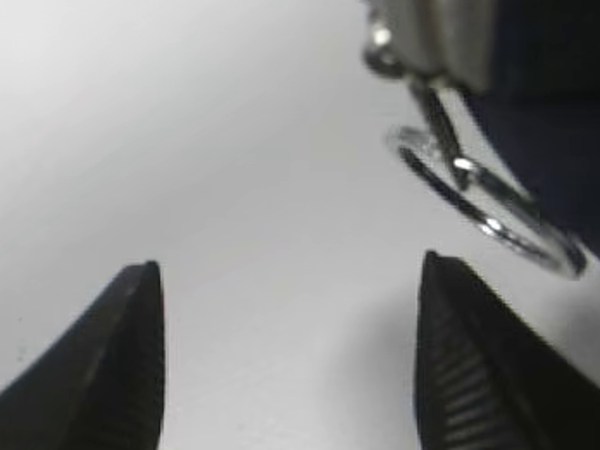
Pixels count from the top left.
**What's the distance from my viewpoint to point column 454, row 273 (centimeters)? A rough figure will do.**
11 cm.

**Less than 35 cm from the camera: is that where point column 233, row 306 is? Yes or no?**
yes

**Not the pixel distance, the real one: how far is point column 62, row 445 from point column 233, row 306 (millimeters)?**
My estimate is 123 mm.

